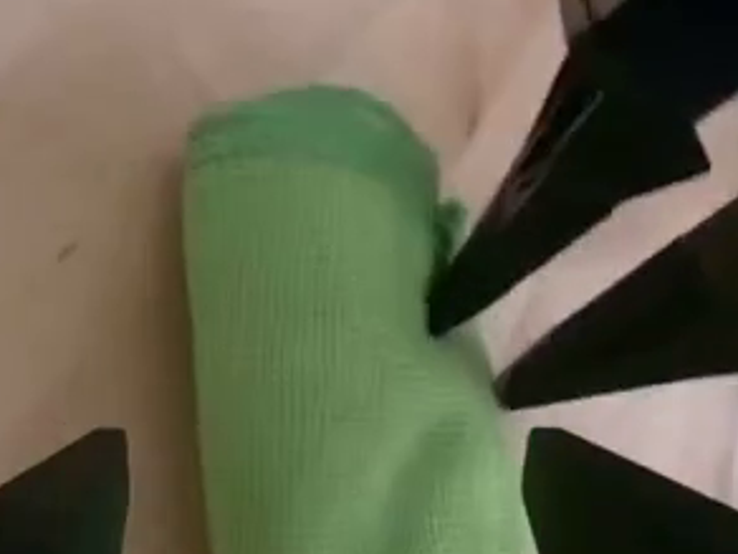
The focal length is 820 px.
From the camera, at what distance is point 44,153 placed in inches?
5.60

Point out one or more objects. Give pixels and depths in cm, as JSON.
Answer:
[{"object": "roll", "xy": [332, 368], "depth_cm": 15.2}]

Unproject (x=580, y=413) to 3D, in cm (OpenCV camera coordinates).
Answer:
(6.3, 4.2, 26.0)

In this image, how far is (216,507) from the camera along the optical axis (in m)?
0.141

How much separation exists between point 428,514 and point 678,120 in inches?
3.27

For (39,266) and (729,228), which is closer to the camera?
(39,266)

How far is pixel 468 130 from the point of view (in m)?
0.249

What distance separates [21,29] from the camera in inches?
5.70

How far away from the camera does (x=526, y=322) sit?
9.72 inches

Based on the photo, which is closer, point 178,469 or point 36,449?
point 36,449

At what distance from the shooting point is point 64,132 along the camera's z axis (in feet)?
0.480

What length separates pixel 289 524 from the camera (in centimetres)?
14.1

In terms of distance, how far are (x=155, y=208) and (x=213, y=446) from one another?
0.048 m

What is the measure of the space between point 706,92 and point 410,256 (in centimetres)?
6.2

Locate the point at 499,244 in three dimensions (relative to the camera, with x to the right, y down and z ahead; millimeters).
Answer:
(25, -6, 169)

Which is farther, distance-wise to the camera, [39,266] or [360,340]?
[360,340]

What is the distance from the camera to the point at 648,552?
8.2cm

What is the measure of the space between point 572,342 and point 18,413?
11.3cm
